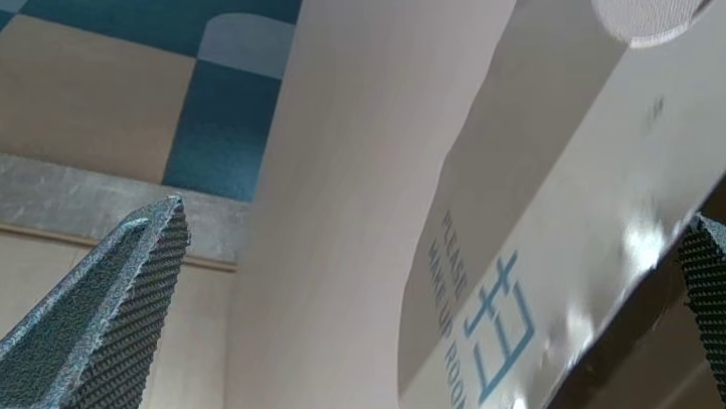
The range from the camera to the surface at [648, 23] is 10.3 cm.
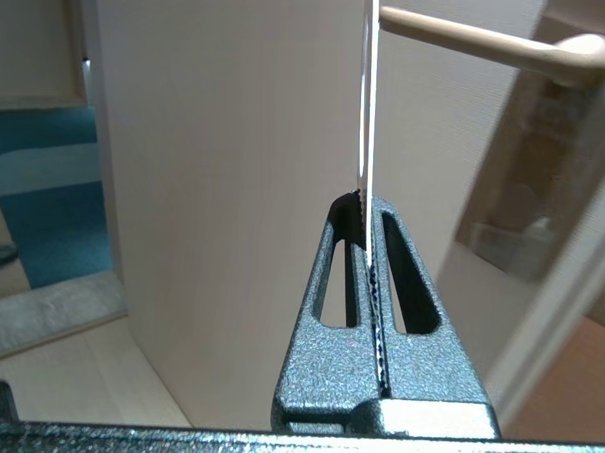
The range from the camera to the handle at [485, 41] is 21.6 cm.
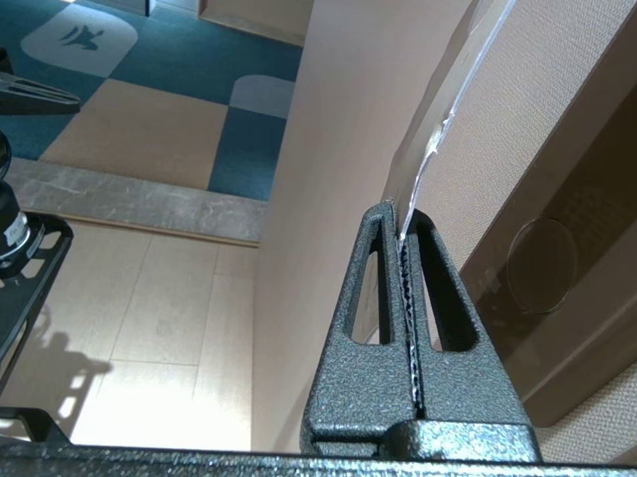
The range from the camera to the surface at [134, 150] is 160.3 cm.
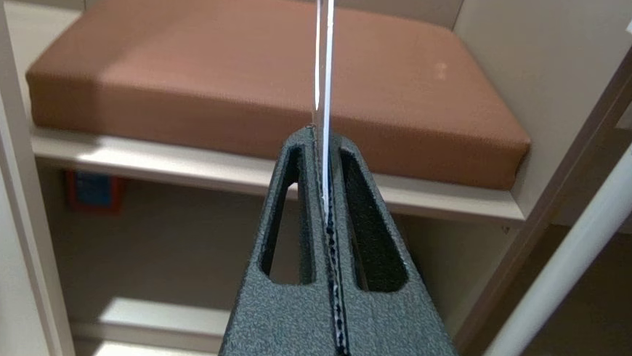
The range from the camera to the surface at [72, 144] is 60.5 cm.
